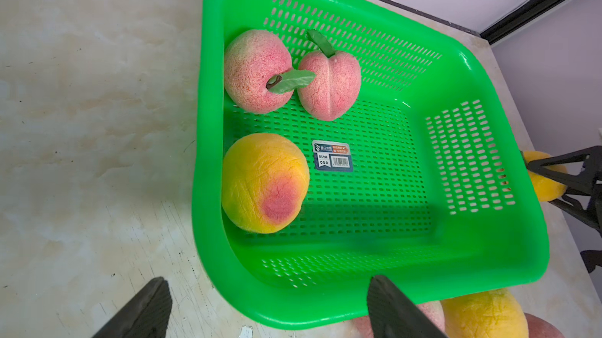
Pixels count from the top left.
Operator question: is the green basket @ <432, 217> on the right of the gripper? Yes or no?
Yes
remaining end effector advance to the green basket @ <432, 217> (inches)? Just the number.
8.1
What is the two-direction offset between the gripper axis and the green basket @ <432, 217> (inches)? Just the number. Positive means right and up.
8.9, -5.7
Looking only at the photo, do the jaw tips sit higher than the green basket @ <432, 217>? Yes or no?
No
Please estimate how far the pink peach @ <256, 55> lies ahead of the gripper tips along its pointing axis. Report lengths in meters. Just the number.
0.165
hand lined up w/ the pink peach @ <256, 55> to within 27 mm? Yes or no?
No
